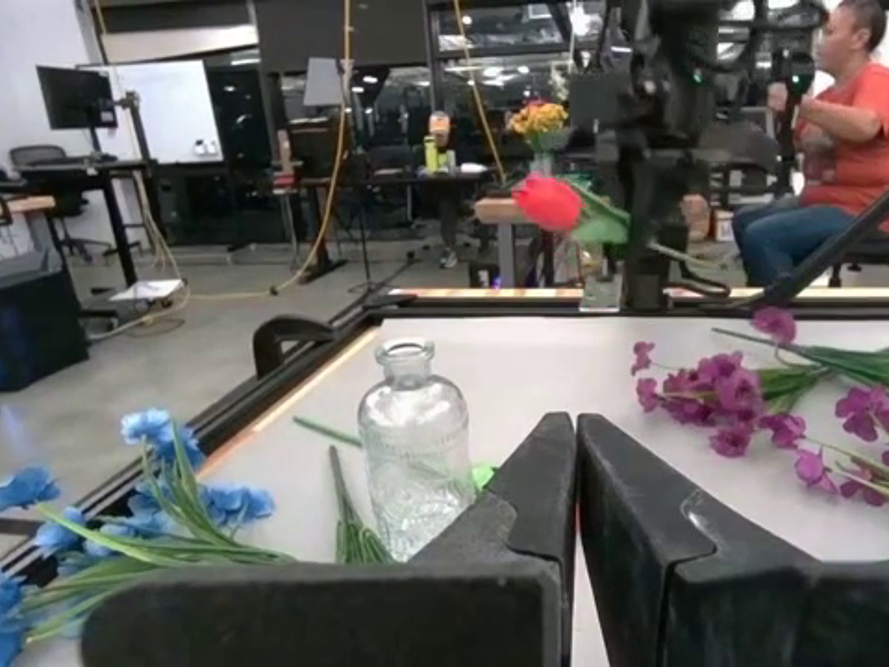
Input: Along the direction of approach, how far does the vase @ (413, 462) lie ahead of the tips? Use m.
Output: 0.205 m
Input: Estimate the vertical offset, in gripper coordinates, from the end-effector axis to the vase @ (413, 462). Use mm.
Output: down: 129 mm
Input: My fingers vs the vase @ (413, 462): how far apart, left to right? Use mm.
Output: left: 70 mm
